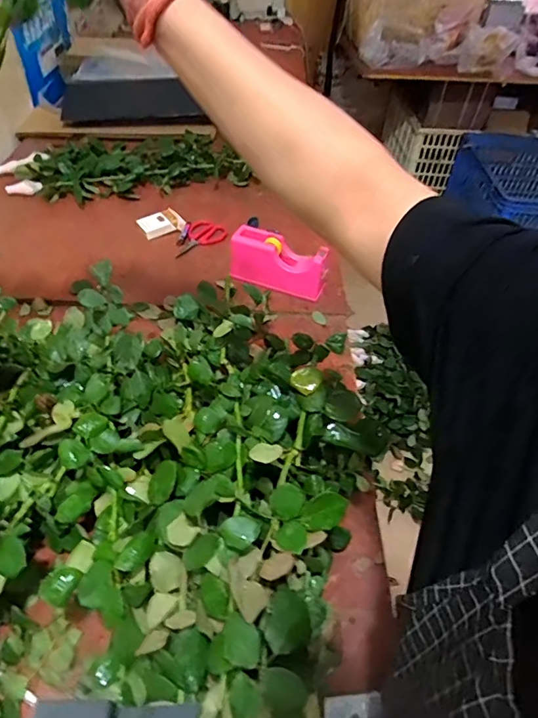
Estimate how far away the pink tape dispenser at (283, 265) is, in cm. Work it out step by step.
Endpoints: (230, 249), (326, 276)
Actual size ≈ 20.4 cm
Apparent size = sqrt((326 - 230)^2 + (276 - 249)^2) = 100 px
Focal length ≈ 470 px
Distance = focal length * actual size / apparent size = 470 * 20.4 / 100 = 95.9 cm
